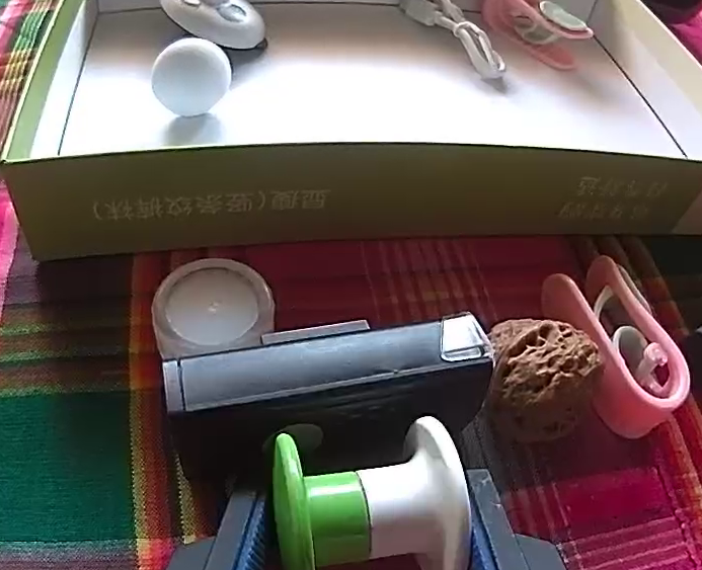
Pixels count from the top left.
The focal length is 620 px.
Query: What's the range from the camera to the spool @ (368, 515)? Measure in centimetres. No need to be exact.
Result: 10 cm
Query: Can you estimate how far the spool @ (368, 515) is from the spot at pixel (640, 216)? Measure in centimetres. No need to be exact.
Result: 14 cm
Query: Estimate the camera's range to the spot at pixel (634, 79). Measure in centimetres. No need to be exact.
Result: 25 cm
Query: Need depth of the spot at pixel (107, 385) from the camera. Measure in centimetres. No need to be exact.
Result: 14 cm
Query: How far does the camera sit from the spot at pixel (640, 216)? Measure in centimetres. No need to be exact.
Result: 18 cm
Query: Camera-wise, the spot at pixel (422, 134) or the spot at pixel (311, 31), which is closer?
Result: the spot at pixel (422, 134)
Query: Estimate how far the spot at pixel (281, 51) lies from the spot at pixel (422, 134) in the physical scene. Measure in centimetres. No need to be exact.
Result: 7 cm
